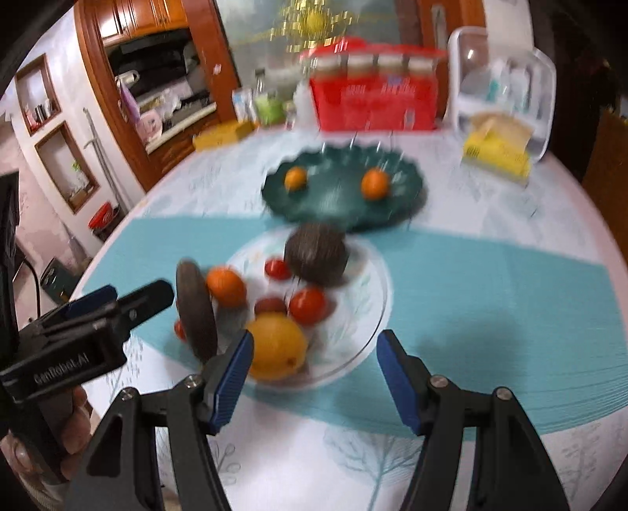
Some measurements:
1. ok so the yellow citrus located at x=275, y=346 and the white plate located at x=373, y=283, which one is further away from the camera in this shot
The white plate.
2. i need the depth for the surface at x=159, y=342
233 millimeters.
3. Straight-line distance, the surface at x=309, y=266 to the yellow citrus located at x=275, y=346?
78 millimeters.
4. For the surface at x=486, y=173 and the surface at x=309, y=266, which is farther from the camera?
The surface at x=486, y=173.
